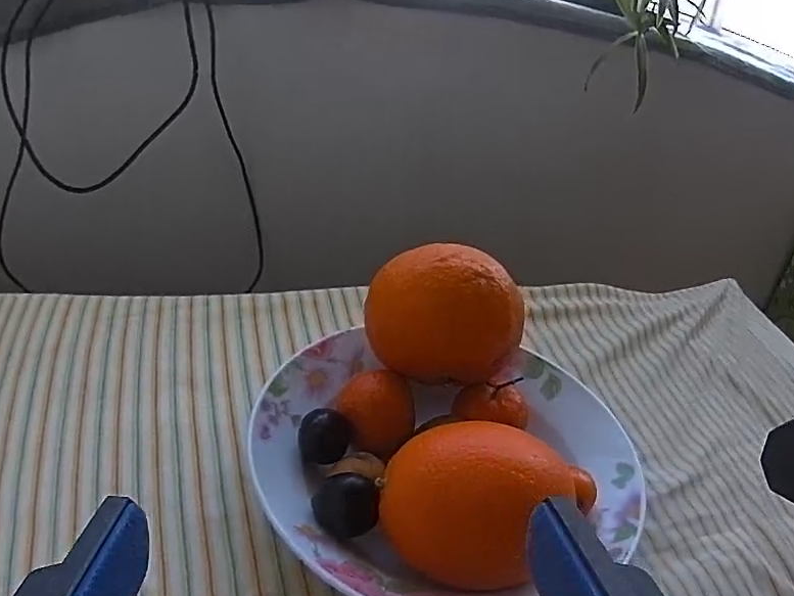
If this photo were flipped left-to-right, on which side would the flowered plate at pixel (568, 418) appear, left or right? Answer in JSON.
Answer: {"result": "left"}
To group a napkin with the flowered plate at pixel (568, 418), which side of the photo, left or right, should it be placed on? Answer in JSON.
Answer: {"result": "right"}
